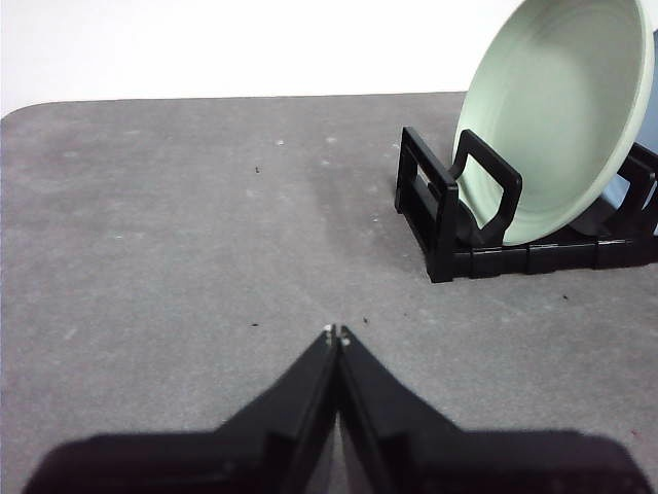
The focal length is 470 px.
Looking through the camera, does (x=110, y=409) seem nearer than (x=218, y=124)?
Yes

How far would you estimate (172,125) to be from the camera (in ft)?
2.054

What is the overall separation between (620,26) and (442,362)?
0.238 metres

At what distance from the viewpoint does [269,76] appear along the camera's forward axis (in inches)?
29.22

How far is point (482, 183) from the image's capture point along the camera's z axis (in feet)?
1.321

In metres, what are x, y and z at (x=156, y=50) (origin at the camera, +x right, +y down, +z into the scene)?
(-0.267, -0.292, 0.696)

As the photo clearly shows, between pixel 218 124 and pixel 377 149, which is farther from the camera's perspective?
pixel 218 124

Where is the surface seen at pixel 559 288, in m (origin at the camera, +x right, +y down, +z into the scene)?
(0.163, 0.030, 0.343)

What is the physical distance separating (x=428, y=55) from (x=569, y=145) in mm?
485

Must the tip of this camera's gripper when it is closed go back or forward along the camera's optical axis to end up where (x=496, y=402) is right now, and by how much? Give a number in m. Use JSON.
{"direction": "forward", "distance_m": 0.125}

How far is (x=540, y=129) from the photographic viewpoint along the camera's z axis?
0.369 metres

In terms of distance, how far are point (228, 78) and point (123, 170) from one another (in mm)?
299

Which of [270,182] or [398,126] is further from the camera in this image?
[398,126]

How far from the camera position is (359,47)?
0.738m

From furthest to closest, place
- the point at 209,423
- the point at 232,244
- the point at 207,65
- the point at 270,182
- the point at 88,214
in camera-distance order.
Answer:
the point at 207,65
the point at 270,182
the point at 88,214
the point at 232,244
the point at 209,423

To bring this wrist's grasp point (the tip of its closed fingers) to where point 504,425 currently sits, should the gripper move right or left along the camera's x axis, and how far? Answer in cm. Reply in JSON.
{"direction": "right", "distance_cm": 8.8}

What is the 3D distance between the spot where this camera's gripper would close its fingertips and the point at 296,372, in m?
0.033

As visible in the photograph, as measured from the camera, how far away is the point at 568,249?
352mm

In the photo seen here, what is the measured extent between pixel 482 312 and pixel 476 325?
0.015 metres

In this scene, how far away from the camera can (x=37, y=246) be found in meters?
0.378

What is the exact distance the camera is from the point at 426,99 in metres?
0.736

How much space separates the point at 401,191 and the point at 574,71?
165 millimetres

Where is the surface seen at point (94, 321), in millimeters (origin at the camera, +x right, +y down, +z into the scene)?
(-158, 48, 306)

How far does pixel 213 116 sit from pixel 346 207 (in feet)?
1.035

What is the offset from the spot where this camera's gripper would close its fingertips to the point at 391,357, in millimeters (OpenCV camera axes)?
(33, 40, 152)

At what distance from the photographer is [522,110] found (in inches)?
15.46

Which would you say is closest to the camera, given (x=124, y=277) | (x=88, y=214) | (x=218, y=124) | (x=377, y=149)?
(x=124, y=277)
